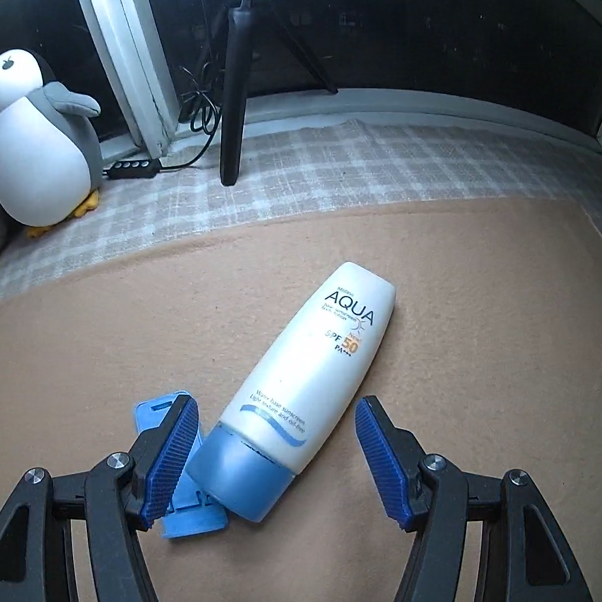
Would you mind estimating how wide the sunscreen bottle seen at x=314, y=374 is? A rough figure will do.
approximately 0.05 meters
